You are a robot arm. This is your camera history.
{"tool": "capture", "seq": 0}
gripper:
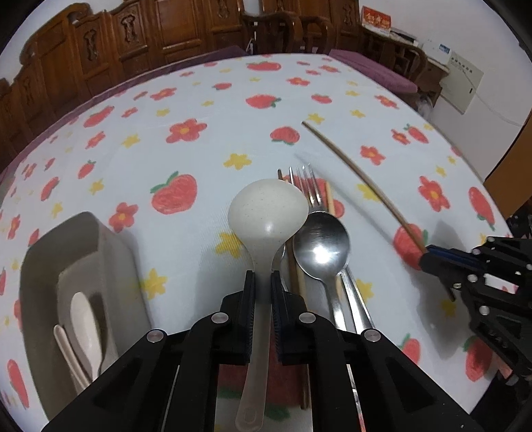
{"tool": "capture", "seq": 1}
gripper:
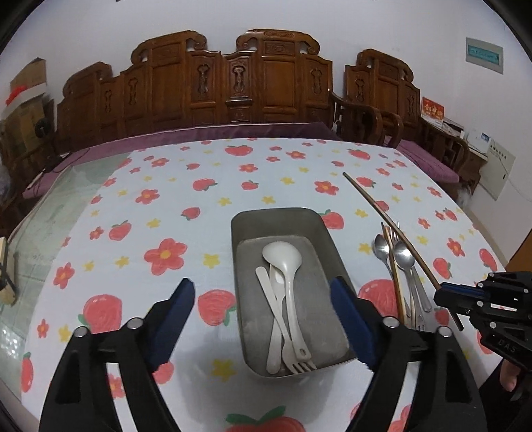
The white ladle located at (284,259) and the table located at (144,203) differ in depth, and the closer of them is the white ladle.
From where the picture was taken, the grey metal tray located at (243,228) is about 29 centimeters away.
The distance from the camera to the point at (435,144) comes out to 109 centimeters.
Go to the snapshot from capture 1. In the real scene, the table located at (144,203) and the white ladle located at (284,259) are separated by 31 centimeters, point to point.
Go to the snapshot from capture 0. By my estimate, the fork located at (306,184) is 20 centimeters from the camera.
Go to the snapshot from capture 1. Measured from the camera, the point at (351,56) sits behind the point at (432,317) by 84 centimeters.
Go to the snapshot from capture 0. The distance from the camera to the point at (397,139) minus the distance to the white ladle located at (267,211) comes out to 13 centimeters.
